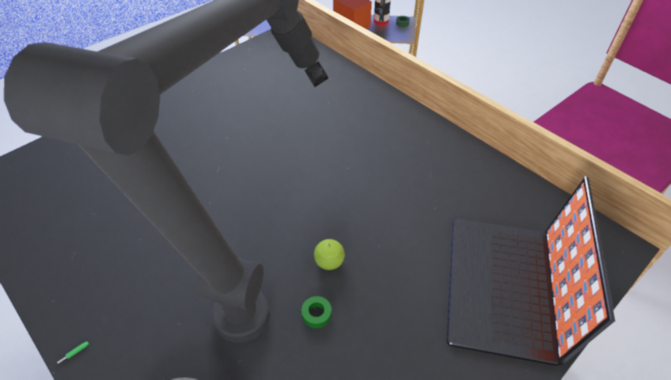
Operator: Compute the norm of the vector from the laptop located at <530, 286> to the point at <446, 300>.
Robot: ~177mm
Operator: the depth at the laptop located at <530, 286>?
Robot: I'd say 1013mm.
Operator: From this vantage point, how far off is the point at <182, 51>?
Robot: 535mm from the camera.
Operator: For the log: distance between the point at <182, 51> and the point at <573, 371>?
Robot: 1583mm
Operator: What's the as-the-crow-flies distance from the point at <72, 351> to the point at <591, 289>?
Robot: I get 950mm.
